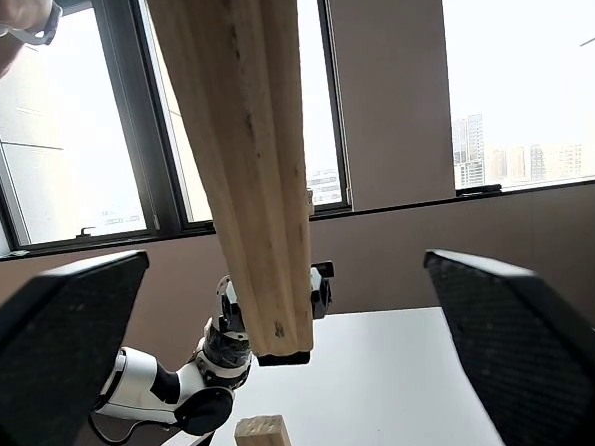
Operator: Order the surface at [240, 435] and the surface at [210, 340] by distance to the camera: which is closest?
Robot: the surface at [240, 435]
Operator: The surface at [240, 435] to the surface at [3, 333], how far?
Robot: about 149 mm
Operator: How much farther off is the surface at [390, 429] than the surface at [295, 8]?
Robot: about 381 mm
